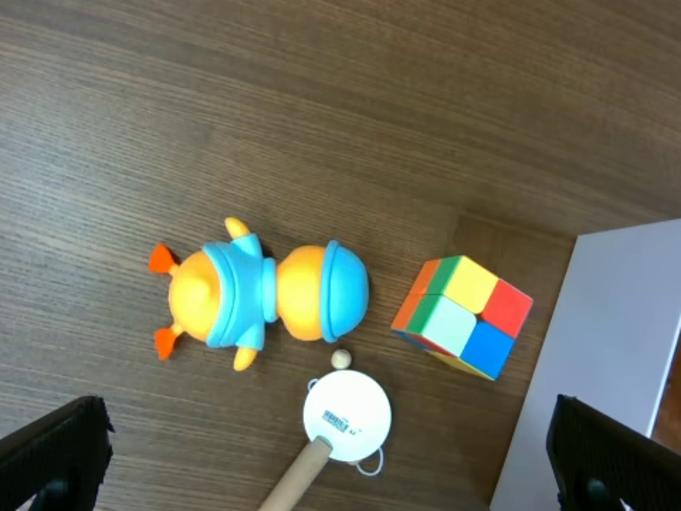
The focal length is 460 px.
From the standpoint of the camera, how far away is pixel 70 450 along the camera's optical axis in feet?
0.263

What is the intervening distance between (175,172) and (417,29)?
186 mm

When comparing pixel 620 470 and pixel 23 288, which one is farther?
pixel 23 288

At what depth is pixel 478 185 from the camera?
1.014 feet

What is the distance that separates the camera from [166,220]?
263 mm

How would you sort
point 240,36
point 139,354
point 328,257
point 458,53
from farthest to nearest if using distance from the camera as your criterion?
point 458,53 → point 240,36 → point 139,354 → point 328,257

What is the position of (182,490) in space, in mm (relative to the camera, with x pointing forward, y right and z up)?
(253, -88, -131)

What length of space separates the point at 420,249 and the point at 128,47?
0.702 ft

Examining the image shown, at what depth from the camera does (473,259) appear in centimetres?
30.4

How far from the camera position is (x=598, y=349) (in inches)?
10.26

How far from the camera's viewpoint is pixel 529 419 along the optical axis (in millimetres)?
291

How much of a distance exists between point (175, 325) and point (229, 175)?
93mm

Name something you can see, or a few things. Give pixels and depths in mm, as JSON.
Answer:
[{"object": "colour cube", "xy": [463, 315], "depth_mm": 244}, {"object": "wooden handle", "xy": [297, 477], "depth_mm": 253}]

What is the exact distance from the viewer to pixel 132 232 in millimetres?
259

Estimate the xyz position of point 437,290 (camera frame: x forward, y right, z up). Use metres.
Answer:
(0.250, 0.052, -0.019)

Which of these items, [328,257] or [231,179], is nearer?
[328,257]

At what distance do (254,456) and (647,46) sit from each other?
40.3 centimetres

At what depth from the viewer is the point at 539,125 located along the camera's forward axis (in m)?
0.323
